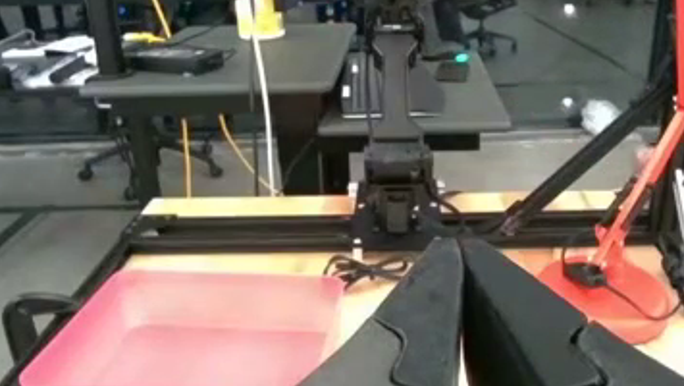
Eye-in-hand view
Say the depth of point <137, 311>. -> 71.7 centimetres
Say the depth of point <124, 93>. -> 111.1 centimetres
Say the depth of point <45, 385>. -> 57.1 centimetres
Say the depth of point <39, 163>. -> 332.5 centimetres
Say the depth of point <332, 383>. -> 6.3 centimetres
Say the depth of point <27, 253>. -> 254.6 centimetres
